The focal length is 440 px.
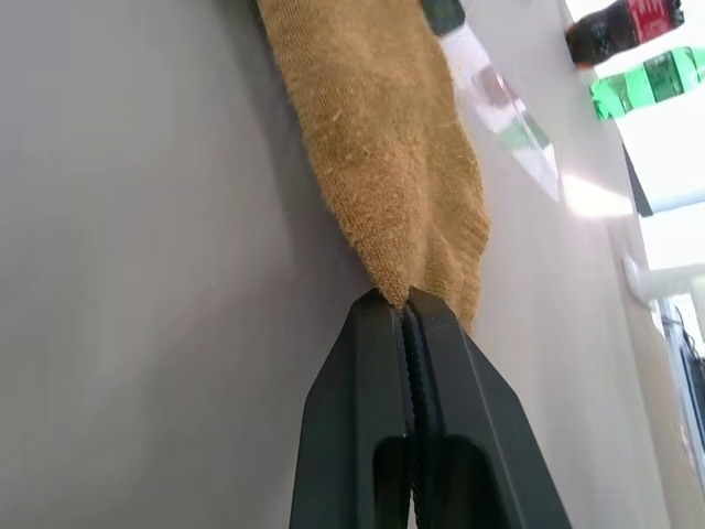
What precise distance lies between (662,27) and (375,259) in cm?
56.9

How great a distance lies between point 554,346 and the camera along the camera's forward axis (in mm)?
227

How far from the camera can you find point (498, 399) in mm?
65

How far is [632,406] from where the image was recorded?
1.128ft

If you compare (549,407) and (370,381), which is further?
(549,407)

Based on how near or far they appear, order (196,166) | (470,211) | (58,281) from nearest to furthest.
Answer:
(58,281), (196,166), (470,211)

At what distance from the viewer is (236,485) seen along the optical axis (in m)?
0.075

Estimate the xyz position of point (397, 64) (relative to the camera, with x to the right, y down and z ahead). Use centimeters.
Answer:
(1.3, -6.3, 13.5)

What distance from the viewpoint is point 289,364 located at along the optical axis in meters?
0.090

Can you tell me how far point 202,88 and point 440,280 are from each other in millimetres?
79

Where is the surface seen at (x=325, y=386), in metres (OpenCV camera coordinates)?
(-0.005, 0.019, 0.070)

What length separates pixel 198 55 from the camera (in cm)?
9.3

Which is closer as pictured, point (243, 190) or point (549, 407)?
point (243, 190)

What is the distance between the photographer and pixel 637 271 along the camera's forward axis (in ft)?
1.620

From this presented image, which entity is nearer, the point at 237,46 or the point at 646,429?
the point at 237,46

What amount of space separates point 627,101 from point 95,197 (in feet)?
2.240

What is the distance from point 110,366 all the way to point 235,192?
0.139 feet

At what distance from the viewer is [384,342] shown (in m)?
0.076

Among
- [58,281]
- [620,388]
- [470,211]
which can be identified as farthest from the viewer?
[620,388]

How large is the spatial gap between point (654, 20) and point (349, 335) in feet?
1.904

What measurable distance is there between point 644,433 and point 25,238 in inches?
17.26

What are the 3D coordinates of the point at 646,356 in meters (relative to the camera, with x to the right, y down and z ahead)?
(0.306, 0.096, 0.453)

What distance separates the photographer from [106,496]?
2.38 inches
